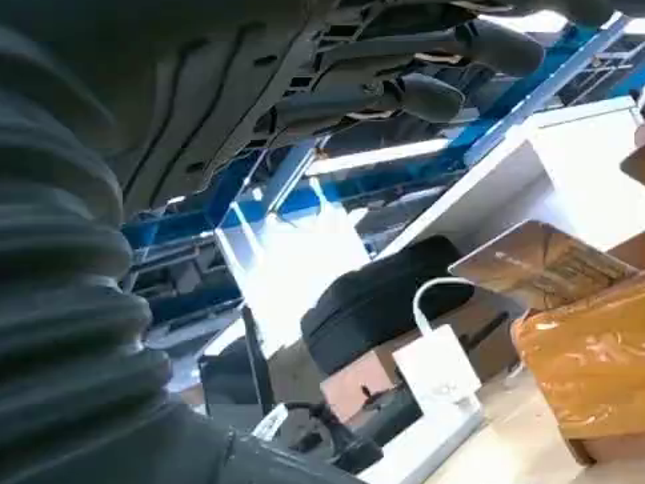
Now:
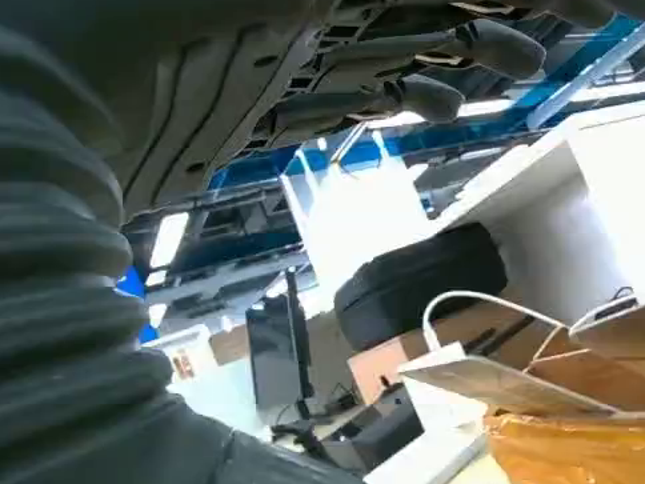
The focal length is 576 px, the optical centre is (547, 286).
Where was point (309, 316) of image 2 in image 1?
[268, 356]
